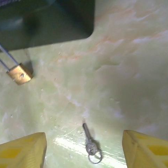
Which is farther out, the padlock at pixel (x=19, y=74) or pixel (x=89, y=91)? The padlock at pixel (x=19, y=74)
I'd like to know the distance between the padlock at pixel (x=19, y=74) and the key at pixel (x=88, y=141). Approximately 128 mm
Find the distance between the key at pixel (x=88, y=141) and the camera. Approximately 153 mm
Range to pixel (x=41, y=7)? Approximately 108 mm
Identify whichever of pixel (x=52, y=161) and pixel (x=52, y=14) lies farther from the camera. Pixel (x=52, y=161)
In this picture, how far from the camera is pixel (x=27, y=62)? Approximately 209 mm
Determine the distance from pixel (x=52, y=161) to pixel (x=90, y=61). Approximately 133 mm
